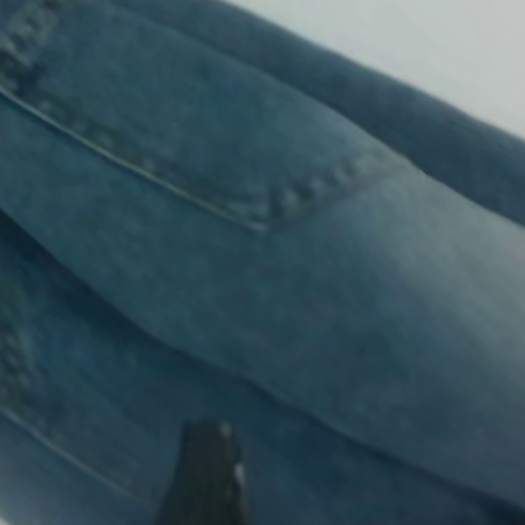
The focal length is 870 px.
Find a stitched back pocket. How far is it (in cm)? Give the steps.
Position in the image: (176, 111)
Opposite edges: (8, 28), (339, 194)
Size in the image = √((339 - 8)² + (194 - 28)²) = 370 px
Physical size ≈ 13.6 cm
Distance from the camera = focal length × physical size / size in the image = 870 × 13.6 / 370 = 32.0 cm
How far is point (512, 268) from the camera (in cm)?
28.5
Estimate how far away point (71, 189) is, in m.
0.30
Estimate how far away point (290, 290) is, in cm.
28.1
